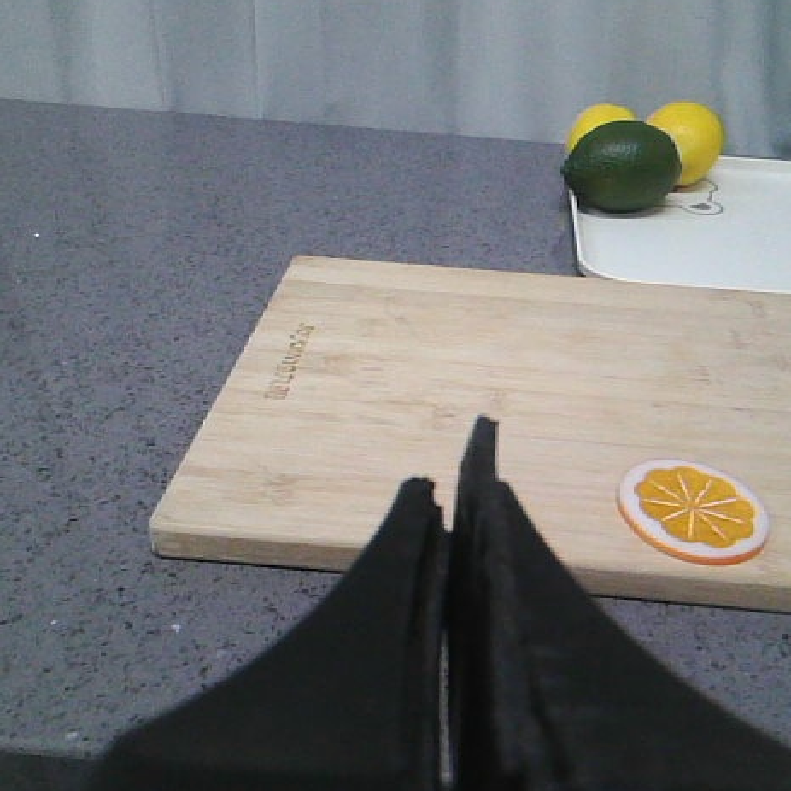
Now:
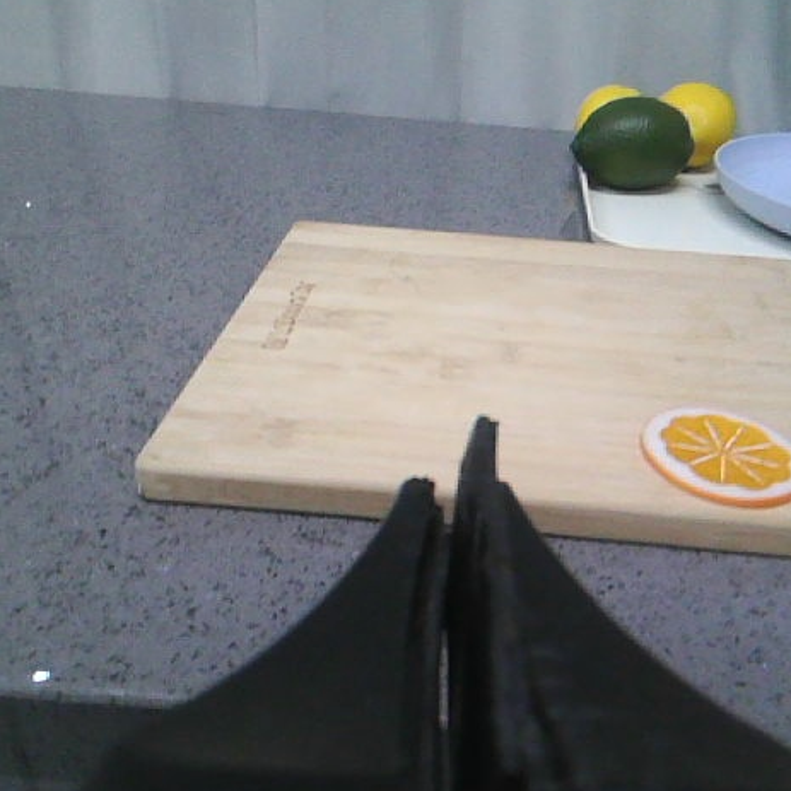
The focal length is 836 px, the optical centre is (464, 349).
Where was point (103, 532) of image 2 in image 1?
[121, 590]
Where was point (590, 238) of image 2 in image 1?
[578, 269]
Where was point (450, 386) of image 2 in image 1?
[440, 438]
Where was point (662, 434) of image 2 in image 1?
[636, 489]
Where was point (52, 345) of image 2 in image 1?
[66, 392]
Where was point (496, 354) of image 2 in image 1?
[484, 402]
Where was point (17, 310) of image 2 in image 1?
[32, 353]
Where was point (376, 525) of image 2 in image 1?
hidden
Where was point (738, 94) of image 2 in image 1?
[728, 107]
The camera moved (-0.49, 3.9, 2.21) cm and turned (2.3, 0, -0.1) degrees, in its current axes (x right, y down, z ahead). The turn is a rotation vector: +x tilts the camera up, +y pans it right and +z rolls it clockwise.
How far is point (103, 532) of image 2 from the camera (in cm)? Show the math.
In image 1: (121, 590)
Lens distortion: small
Without the rotation = (121, 590) rotated by (-2.3, 0, 0.1) degrees = (116, 626)
Parallax in y = 626 - 532 = 94 px
Pixels from centre = 626 - 349 = 277 px
Depth = (focal length · move down - pixels from centre · move ahead) / parallax = (836 · 3.9 - 277 · 2.21) / 94 = (3260.4 - 612.17) / 94 = 2648.23 / 94 = 28.2 cm
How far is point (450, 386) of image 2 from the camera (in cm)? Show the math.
In image 1: (440, 438)
Lens distortion: small
Without the rotation = (440, 438) rotated by (-2.3, 0, 0.1) degrees = (440, 472)
Parallax in y = 472 - 386 = 86 px
Pixels from centre = 472 - 349 = 123 px
Depth = (focal length · move down - pixels from centre · move ahead) / parallax = (836 · 3.9 - 123 · 2.21) / 86 = (3260.4 - 271.83) / 86 = 2988.57 / 86 = 34.8 cm
